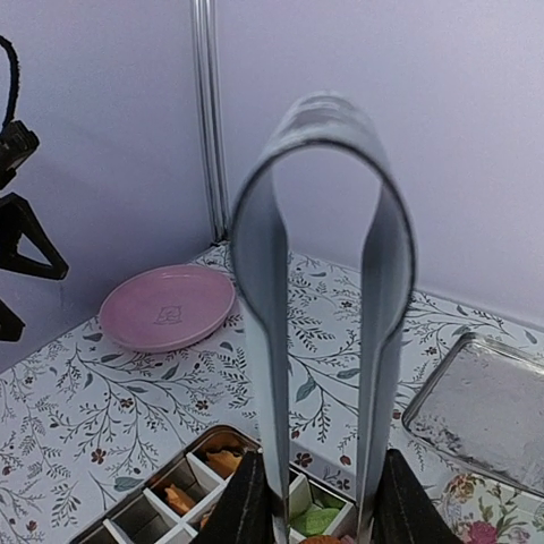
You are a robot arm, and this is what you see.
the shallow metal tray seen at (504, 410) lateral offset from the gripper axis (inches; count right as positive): 8
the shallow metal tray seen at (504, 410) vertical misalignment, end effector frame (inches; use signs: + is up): -8
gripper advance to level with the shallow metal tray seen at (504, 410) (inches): 8
